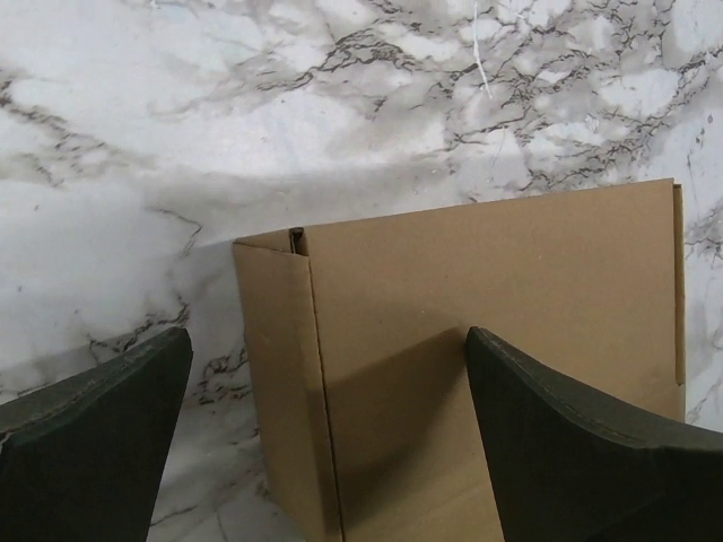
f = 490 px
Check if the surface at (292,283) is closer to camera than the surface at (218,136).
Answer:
yes
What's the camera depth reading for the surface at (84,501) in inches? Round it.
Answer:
3 inches
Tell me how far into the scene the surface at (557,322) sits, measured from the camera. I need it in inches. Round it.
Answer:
7 inches
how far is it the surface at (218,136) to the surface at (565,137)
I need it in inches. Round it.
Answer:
7 inches
